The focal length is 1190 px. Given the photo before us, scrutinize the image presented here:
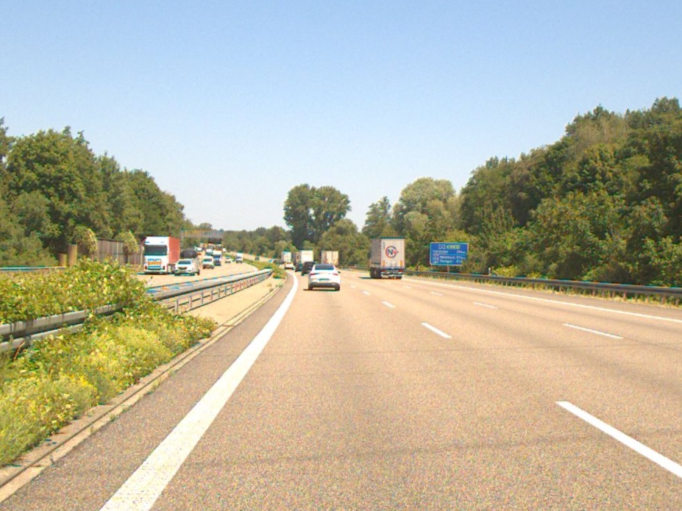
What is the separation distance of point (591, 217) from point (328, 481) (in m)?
67.9

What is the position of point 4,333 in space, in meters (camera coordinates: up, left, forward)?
(-0.76, 3.42, 12.16)

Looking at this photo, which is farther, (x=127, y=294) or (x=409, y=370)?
(x=127, y=294)

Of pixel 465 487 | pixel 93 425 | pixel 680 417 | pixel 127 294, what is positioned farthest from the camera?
pixel 127 294

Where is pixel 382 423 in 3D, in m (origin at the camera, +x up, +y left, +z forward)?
(-1.54, -0.39, 11.37)

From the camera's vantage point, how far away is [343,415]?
39.7 ft

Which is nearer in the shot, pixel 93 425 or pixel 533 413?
pixel 93 425

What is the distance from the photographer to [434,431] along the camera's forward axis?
10767 millimetres

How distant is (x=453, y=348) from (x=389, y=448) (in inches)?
445

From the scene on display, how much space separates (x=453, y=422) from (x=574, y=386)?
391 cm

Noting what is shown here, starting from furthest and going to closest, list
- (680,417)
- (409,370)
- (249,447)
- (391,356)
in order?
1. (391,356)
2. (409,370)
3. (680,417)
4. (249,447)

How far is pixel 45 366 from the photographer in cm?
1313

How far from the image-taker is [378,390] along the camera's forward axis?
1445 centimetres

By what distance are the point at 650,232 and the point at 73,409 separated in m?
54.0

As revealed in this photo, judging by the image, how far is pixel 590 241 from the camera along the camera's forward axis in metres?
74.2

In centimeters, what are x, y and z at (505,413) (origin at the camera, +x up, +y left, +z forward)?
(-155, -170, 1223)

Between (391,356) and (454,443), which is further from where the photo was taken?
(391,356)

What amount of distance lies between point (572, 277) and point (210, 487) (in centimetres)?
6871

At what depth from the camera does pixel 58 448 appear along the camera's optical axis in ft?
33.2

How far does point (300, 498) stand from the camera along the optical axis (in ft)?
25.3

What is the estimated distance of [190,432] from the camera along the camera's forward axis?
1068cm

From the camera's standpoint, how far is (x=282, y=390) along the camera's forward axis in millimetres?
14190

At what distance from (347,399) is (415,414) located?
143 cm
